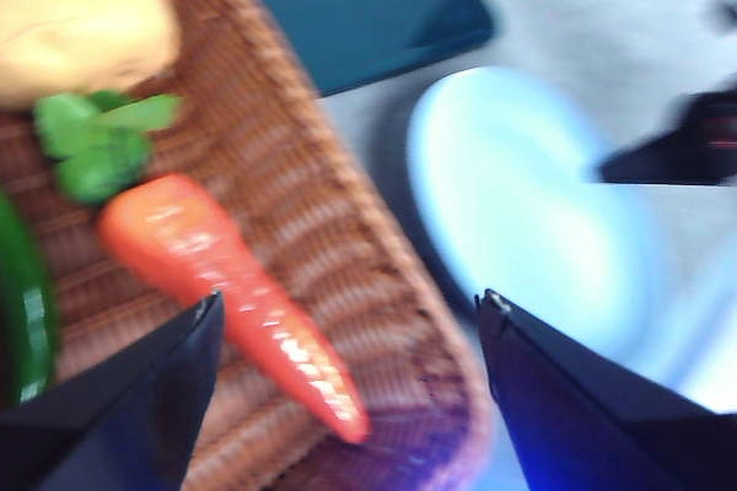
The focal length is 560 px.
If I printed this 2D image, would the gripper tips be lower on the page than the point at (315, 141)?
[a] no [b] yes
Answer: b
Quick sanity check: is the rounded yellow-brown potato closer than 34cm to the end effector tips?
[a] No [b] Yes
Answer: b
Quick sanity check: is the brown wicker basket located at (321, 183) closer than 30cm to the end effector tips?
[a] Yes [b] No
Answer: a
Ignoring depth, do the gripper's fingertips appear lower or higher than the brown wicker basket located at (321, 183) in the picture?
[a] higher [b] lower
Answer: b
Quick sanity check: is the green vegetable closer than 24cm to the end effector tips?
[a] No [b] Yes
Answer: b
